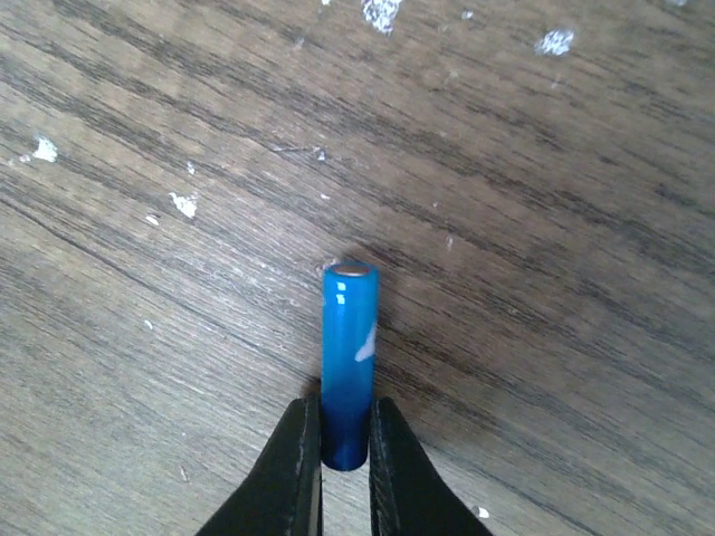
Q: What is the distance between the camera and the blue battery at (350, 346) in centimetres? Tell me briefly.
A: The range from the camera to the blue battery at (350, 346) is 8.1 cm.
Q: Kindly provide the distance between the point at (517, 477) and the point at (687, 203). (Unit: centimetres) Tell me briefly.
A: Measured in 3D, the distance from the point at (517, 477) to the point at (687, 203) is 6.4 cm.
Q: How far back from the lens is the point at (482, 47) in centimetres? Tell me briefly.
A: Measured from the camera, the point at (482, 47) is 7.2 cm away.
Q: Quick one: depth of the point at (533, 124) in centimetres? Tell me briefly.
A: The point at (533, 124) lies at roughly 7.4 cm from the camera.
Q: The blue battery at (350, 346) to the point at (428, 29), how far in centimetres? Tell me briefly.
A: The blue battery at (350, 346) and the point at (428, 29) are 5.7 cm apart.
